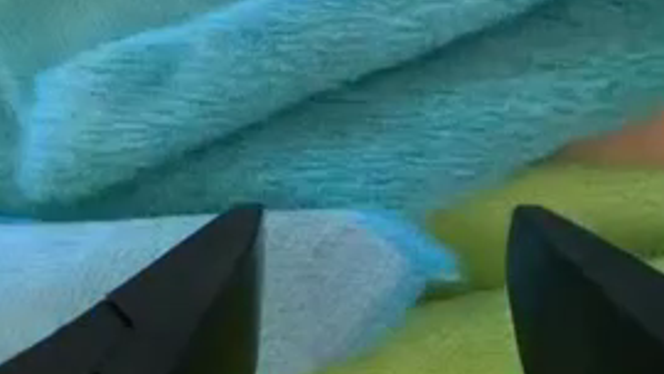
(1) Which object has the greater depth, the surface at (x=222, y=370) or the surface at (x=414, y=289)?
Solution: surface at (x=414, y=289)
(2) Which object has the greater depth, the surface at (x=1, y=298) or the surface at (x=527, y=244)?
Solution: surface at (x=1, y=298)
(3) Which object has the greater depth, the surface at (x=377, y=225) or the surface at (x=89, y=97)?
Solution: surface at (x=89, y=97)
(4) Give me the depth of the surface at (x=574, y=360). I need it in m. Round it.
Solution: 0.09
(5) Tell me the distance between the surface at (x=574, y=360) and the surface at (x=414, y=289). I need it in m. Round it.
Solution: 0.06
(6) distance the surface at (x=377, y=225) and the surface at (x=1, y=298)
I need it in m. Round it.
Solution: 0.08
